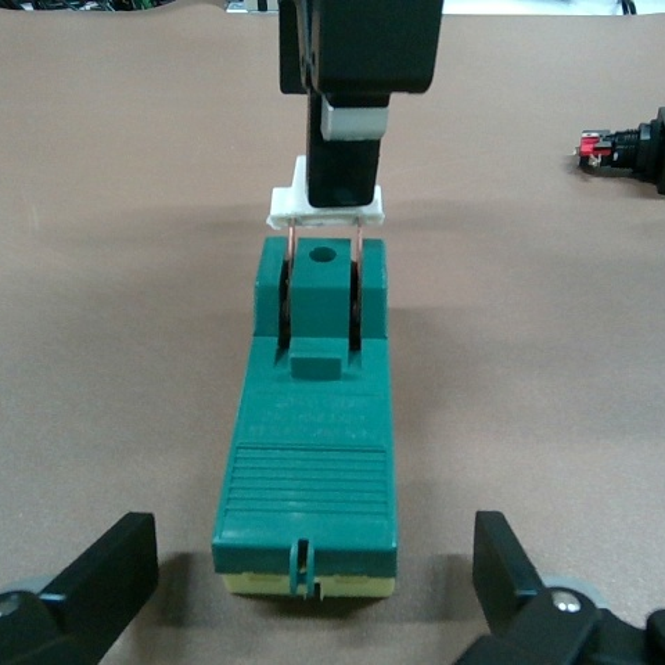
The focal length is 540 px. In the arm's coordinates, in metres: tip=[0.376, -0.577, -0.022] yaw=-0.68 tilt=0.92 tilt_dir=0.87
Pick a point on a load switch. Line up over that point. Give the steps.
Load switch: at (311, 431)
Spot straight below the gripper: (315, 541)
Offset right in the image ~ 0.000 m
Offset up in the image ~ 0.010 m
Image right, in the arm's axes = (cos(yaw), sin(yaw)) = (cos(-0.68), sin(-0.68)) = (0.778, -0.629)
Image up, in the arm's axes = (-sin(yaw), cos(yaw)) = (0.629, 0.778)
Move = offset right * image right + offset up * image up = 0.000 * (0.778, -0.629) + 0.010 * (0.629, 0.778) = (0.006, 0.008) m
Target = tip + move = (0.376, -0.577) + (0.006, 0.008) = (0.382, -0.569) m
Distance to move = sqrt(0.006**2 + 0.008**2) = 0.010 m
Lined up to begin with (within 0.02 m)? 0.010 < 0.02, so yes
